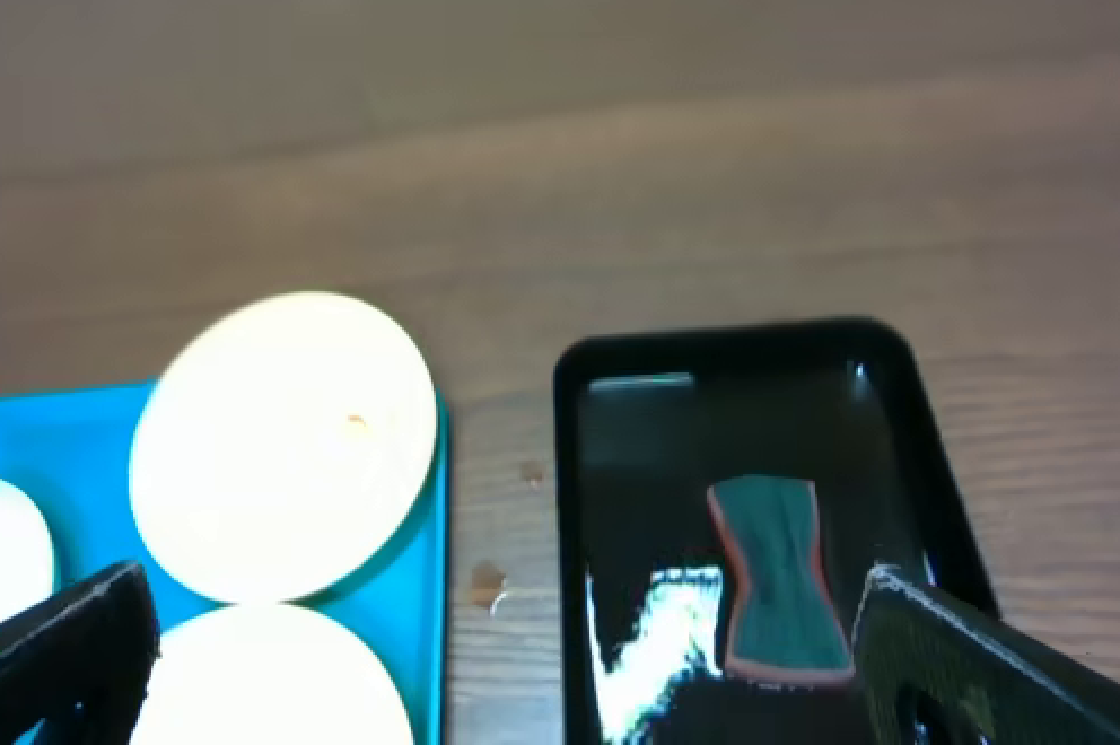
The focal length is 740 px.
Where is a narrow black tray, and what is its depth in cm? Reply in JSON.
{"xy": [644, 475], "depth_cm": 39.9}
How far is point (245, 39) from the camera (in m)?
0.542
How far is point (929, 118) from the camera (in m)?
0.514
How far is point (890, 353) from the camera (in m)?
0.383
